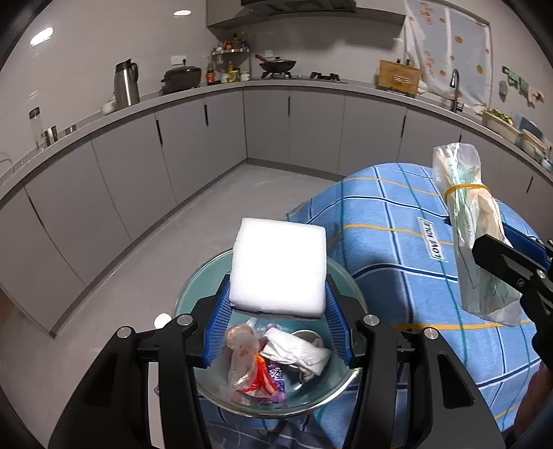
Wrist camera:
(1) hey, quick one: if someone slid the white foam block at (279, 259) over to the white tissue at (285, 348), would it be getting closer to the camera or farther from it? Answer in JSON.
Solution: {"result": "farther"}
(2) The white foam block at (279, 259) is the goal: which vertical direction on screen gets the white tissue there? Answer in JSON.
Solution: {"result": "up"}
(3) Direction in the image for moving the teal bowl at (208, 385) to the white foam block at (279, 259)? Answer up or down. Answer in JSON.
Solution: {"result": "up"}
